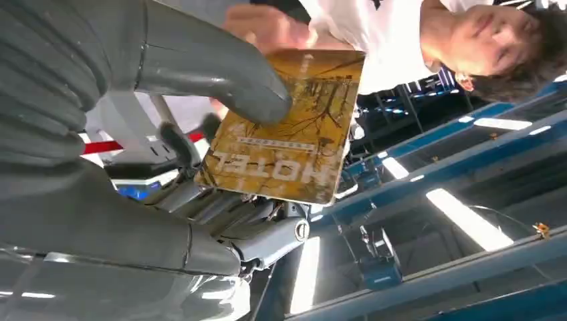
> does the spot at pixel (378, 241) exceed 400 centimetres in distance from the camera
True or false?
false
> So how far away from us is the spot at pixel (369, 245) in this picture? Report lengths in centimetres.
I'd say 208.2 centimetres.
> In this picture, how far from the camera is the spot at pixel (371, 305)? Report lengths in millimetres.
Roughly 2223 millimetres.
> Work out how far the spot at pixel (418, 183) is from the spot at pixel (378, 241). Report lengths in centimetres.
Around 212.8 centimetres, point to point.
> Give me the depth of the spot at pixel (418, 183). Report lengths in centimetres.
Maybe 385.1 centimetres.
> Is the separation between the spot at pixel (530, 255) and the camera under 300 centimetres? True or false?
true
